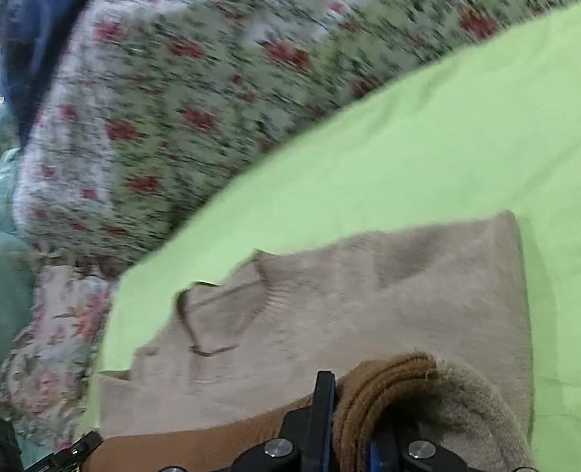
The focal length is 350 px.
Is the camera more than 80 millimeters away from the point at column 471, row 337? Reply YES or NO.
YES
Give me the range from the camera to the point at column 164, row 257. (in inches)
20.6
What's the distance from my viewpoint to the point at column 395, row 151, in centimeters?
27.5
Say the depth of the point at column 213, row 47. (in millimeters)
346
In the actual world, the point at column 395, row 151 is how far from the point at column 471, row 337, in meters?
0.185
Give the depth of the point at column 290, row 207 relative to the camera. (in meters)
0.335
